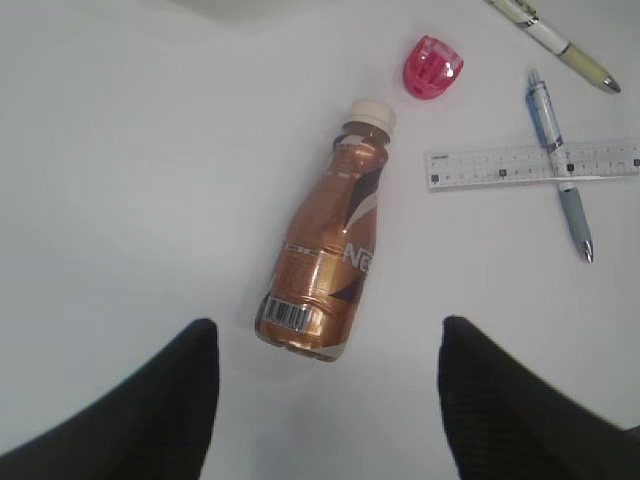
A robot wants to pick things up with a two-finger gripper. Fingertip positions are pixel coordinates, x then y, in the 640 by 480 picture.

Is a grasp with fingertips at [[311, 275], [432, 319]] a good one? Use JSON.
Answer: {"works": false, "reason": "finger_hits_object"}

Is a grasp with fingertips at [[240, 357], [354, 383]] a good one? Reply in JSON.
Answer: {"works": false, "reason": "slips"}

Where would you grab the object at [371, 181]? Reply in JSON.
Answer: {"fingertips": [[277, 203], [389, 243]]}

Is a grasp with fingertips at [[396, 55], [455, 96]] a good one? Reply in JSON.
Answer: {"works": true}

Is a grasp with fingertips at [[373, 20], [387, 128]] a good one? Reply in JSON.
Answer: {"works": false, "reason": "misses"}

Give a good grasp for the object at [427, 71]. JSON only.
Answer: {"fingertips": [[396, 46], [457, 99]]}

